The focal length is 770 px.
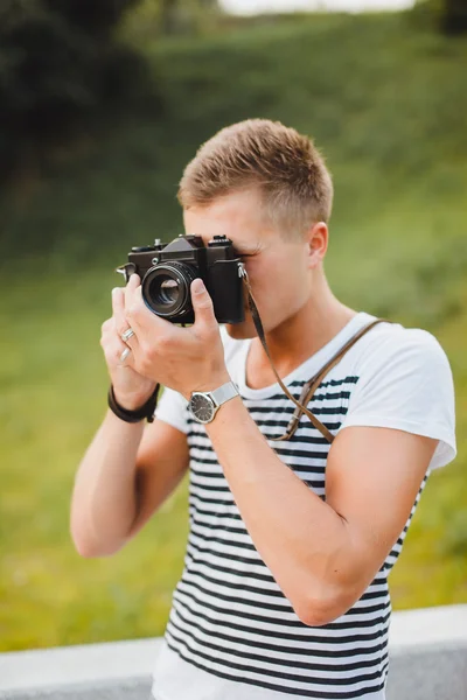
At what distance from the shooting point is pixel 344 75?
10.1 metres

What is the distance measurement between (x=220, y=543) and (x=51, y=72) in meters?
8.13

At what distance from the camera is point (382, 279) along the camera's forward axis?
6230mm

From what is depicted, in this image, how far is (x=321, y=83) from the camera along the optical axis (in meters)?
10.1

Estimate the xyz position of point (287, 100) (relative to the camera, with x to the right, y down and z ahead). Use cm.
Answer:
(70, -319, 982)

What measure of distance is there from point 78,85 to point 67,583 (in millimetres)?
6756

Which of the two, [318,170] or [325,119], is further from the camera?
[325,119]

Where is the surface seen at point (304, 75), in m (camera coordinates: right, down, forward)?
(0.96, -3.74, 10.43)

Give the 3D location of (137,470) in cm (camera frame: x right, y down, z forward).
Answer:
(-19, 23, 148)

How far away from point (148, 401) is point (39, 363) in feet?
16.0

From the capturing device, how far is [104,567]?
3.75 m

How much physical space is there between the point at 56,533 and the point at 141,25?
29.0 ft

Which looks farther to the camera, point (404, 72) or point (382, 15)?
point (382, 15)

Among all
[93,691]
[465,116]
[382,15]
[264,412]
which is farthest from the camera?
[382,15]

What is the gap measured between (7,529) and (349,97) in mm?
7389

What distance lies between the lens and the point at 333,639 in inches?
47.7

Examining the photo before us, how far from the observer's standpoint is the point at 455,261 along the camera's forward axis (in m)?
6.35

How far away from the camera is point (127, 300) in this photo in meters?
1.24

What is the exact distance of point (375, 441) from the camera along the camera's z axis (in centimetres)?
113

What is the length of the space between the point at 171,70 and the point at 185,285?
10.3 metres

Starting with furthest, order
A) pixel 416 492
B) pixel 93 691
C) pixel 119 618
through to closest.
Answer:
pixel 119 618 > pixel 93 691 > pixel 416 492

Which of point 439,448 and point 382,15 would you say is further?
point 382,15

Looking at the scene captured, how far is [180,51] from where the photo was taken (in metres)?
11.3
